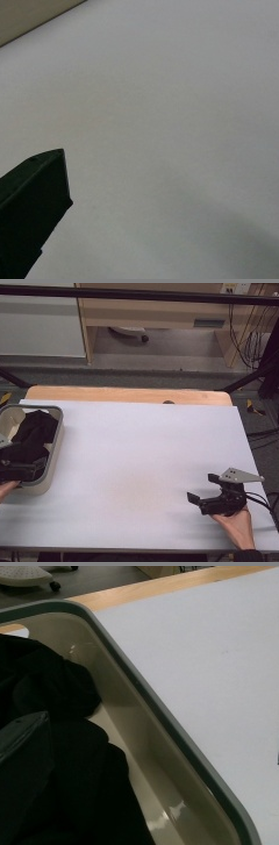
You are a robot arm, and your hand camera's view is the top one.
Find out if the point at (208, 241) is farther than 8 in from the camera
no
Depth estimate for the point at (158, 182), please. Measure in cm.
roughly 16.5 cm
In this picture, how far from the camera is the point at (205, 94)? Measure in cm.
roughly 20.9 cm
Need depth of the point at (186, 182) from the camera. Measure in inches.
roughly 6.3 in
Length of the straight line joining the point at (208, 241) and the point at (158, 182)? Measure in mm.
roughly 49 mm
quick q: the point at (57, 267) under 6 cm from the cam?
no
